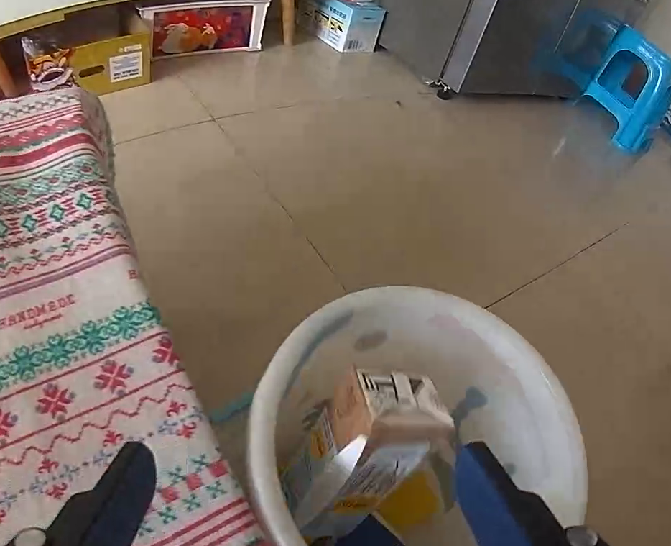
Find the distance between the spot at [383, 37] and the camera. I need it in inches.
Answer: 47.8 in
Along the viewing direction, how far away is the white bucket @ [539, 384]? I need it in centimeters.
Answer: 23.9 cm
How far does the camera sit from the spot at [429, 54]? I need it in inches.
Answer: 43.9 in
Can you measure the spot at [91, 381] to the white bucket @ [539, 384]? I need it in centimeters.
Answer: 24.0 cm
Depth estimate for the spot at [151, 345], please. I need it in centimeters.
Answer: 18.1 cm
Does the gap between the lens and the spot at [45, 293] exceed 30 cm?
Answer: Nope
